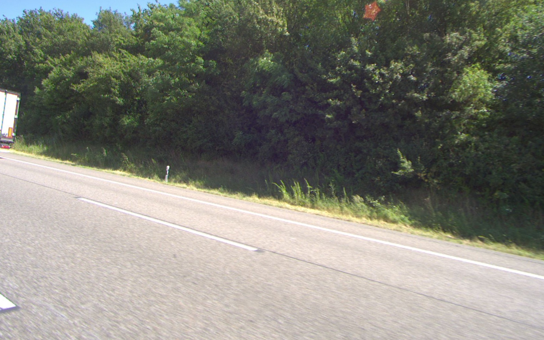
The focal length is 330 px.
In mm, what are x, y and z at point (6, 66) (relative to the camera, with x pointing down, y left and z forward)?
(-11532, 30962, 38465)

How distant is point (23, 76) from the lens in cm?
4504

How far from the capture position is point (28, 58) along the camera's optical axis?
38.8 meters

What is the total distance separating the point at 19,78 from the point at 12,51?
314 cm

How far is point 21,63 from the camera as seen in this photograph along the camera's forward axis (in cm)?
3896

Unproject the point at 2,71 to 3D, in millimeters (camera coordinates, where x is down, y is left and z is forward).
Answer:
(-11339, 32473, 39741)

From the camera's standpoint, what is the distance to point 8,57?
1504 inches

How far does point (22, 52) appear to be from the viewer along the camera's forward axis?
3859cm

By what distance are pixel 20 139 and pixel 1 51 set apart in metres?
29.2

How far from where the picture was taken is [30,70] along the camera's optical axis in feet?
133

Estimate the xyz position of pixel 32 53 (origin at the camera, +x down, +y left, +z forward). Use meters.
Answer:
(-13.44, 28.92, 39.72)

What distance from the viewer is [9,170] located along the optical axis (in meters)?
14.2

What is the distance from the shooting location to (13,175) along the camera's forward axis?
1262cm

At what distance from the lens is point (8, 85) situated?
39.3 m
